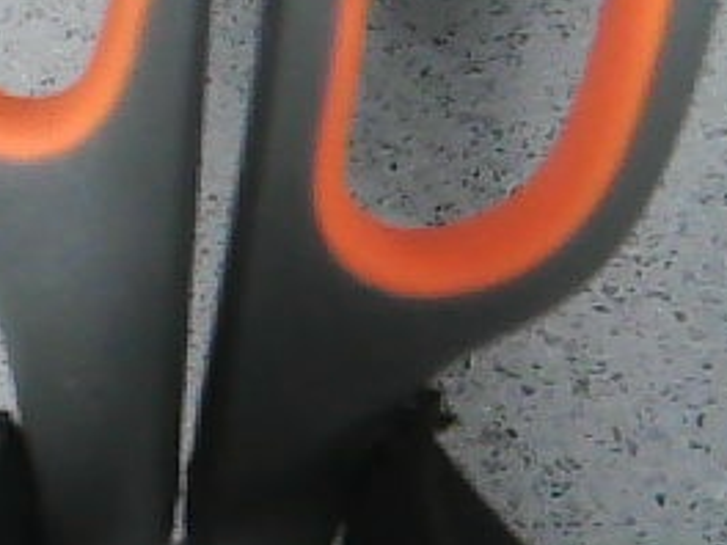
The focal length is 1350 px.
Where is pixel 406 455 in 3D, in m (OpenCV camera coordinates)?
(0.003, 0.014, 0.108)

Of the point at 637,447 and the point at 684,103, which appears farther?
the point at 637,447

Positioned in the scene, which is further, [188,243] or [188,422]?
[188,422]

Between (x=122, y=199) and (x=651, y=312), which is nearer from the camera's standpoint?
(x=122, y=199)

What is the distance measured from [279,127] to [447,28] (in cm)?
24.6

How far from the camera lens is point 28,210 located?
97 millimetres

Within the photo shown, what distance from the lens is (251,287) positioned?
10.3 centimetres

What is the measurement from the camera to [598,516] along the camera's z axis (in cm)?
31.8

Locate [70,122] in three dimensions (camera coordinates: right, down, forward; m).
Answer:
(-0.021, -0.011, 0.095)

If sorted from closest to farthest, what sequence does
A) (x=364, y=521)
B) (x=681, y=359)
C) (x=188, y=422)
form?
(x=364, y=521)
(x=188, y=422)
(x=681, y=359)

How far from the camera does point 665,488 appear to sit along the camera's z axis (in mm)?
315

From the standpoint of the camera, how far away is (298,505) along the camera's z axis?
116mm

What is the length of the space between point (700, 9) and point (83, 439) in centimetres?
5.6

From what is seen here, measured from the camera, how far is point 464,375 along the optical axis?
329 mm

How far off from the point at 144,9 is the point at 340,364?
0.104 ft

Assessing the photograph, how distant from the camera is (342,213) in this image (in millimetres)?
99

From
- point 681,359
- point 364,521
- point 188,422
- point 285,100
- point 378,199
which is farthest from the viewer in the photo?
point 378,199

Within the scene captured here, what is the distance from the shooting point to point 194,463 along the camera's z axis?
0.118 m

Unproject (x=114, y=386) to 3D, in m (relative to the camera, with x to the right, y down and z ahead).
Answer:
(-0.019, 0.009, 0.106)

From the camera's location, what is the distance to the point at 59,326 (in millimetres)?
103

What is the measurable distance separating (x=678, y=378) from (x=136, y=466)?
0.733ft

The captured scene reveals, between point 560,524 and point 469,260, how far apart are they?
0.756ft
